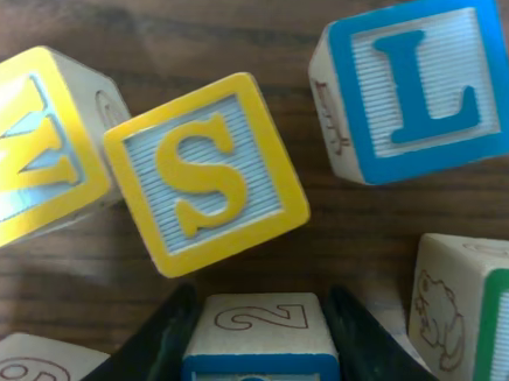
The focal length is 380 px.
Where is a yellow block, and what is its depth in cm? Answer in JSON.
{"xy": [213, 192], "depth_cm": 6.8}
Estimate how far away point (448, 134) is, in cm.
6.7
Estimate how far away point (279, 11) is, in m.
0.097
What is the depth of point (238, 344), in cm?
7.0
